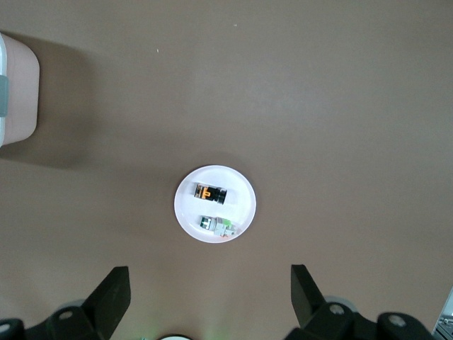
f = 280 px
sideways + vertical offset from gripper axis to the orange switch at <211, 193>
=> left: 0.8 in; down: 1.6 in
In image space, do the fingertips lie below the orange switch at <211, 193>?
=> yes
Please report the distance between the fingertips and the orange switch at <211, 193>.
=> around 17.7 in
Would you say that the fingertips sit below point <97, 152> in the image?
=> yes
